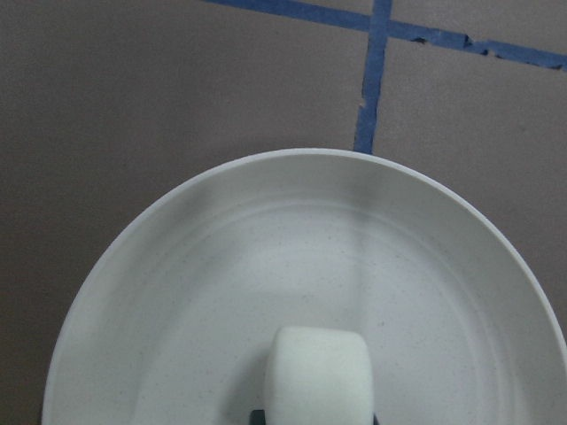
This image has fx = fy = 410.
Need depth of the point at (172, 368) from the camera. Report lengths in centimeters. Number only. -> 17.3
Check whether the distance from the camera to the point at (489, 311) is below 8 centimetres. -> no
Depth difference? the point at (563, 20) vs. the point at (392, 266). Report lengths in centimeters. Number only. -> 3.7
